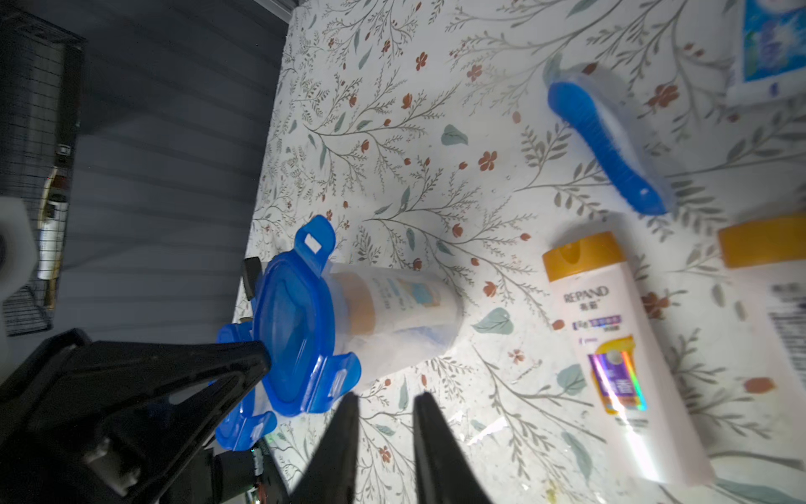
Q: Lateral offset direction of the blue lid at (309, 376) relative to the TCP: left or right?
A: left
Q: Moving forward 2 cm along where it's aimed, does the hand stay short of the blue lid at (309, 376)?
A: yes
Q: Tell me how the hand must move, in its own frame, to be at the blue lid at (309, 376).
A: 4.2 cm to the left, 3.0 cm down and 3.8 cm forward
